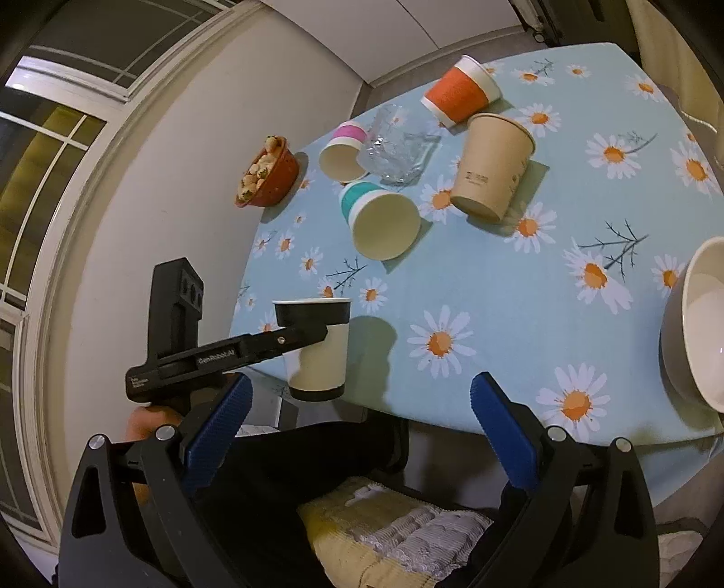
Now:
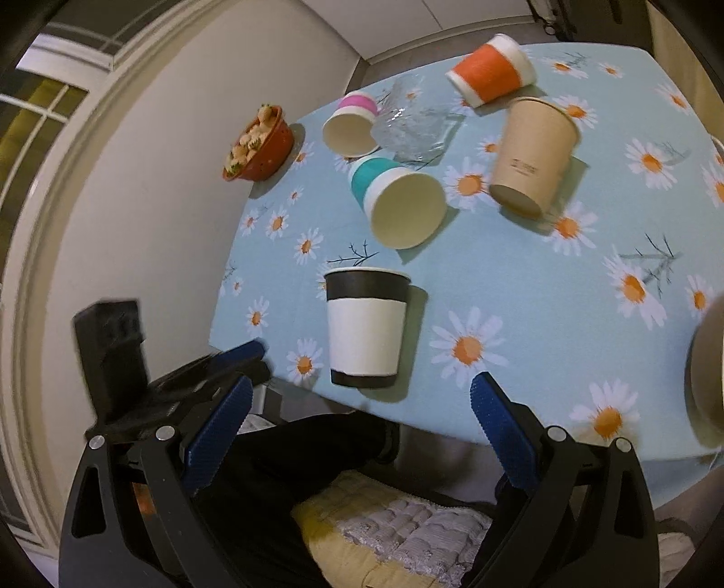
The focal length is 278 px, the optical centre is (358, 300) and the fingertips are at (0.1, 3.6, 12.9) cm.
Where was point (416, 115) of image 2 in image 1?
[395, 140]
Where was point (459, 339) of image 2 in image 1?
[433, 334]
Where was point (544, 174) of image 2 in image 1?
[495, 182]
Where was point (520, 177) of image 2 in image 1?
[473, 187]
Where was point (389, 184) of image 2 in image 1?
[364, 206]
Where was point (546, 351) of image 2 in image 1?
[510, 340]
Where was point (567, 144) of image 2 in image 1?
[521, 151]
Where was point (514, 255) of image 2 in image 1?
[479, 257]
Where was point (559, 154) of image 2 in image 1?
[512, 161]
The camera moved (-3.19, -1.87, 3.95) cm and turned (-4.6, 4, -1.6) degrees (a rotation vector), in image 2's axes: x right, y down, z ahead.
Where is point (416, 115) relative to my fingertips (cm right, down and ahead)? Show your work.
In image 1: (395, 140)
Lens distortion: too large to triangulate
Depth by eye ≈ 23.4 cm
Right of the camera ≈ 5.9 cm
Down from the camera ≈ -19.0 cm
Offset = (right, down, depth) - fingertips = (5.9, -19.0, 23.4) - (0.1, 3.6, 12.9) = (5.8, -22.6, 10.5) cm
Between the fingers? no
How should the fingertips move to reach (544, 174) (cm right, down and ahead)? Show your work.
In image 1: (495, 182)
Lens distortion: too large to triangulate
Depth by eye ≈ 15.2 cm
Right of the camera ≈ 13.4 cm
Down from the camera ≈ -9.1 cm
Offset = (right, down, depth) - fingertips = (13.4, -9.1, 15.2) - (0.1, 3.6, 12.9) = (13.3, -12.7, 2.3) cm
Between the fingers? no
